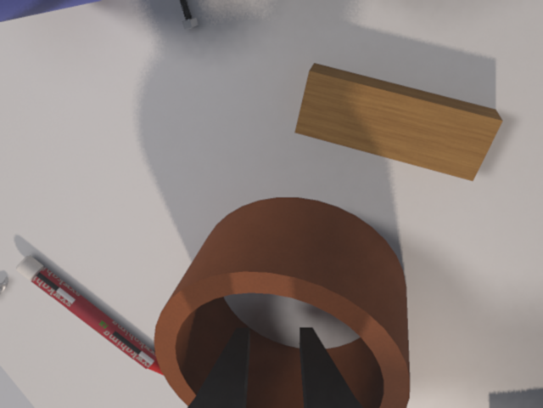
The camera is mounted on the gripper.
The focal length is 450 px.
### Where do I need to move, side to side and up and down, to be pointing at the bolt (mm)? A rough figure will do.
29 left, 117 up

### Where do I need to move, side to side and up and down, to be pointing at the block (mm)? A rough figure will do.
39 right, 87 up

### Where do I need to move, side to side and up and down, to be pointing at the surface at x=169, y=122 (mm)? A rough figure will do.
41 left, 81 up

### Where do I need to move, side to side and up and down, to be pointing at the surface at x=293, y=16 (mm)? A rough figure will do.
6 right, 118 up

